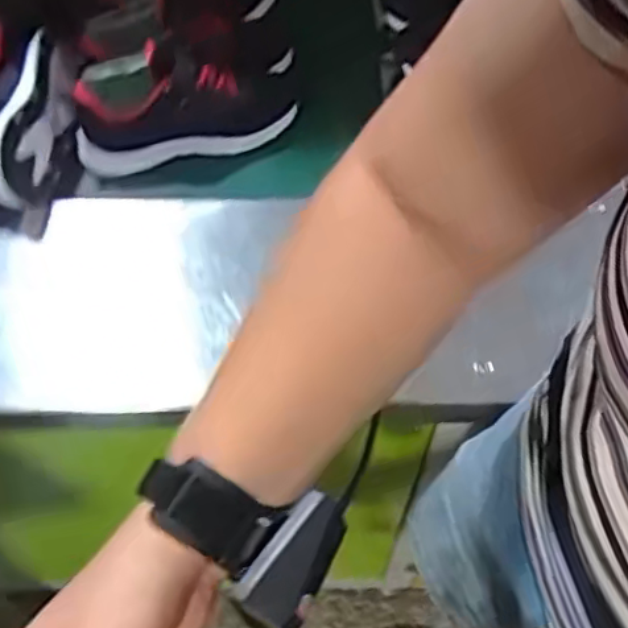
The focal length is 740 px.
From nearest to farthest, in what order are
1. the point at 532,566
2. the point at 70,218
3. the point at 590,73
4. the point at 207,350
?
the point at 590,73 < the point at 532,566 < the point at 207,350 < the point at 70,218

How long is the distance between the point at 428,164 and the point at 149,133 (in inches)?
21.90

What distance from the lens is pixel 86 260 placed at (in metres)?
0.80

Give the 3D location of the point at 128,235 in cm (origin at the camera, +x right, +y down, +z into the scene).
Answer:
(-19.5, -7.7, 80.1)

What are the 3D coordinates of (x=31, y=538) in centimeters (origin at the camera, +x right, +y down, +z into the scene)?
(-38.7, 30.8, 96.9)

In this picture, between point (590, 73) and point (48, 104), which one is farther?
point (48, 104)

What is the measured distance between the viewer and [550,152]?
0.31 metres

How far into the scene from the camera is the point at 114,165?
0.85 meters

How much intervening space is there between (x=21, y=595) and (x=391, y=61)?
101.1 cm

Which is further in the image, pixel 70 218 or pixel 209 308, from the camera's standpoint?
pixel 70 218

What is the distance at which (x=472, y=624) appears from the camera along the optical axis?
1.850 feet

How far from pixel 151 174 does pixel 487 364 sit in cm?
42.7

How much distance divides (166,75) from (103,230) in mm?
171

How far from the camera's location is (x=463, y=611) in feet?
1.87

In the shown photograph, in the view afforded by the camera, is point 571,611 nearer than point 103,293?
Yes

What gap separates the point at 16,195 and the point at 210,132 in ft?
0.74

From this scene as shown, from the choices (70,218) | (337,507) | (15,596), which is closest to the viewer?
(337,507)

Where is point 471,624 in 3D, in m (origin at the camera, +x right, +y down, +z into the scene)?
(0.129, 0.253, 0.568)

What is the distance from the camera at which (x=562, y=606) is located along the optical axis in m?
0.37

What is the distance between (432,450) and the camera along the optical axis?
2.483 ft

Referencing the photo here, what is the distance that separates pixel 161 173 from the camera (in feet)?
2.79

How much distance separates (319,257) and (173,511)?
135 mm

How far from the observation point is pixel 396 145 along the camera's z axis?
0.37 meters
